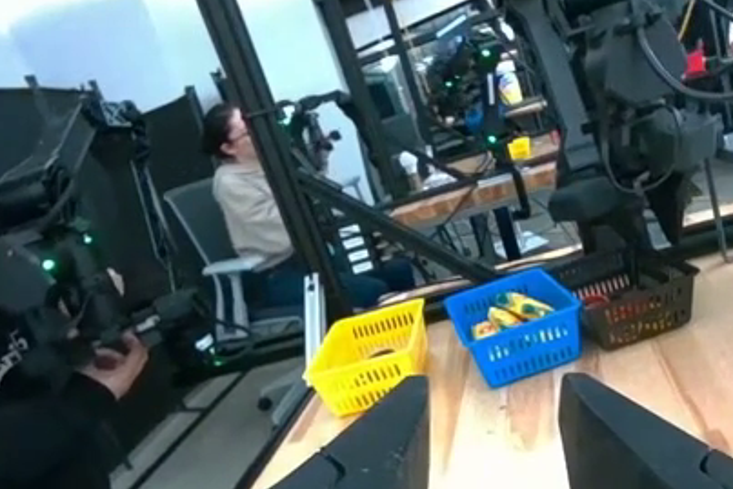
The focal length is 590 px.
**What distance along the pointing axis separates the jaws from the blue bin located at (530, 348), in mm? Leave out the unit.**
395

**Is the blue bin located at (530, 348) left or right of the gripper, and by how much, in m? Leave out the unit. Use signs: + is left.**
-0.059

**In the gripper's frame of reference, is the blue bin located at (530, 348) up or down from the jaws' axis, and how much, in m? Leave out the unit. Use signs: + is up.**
-0.168

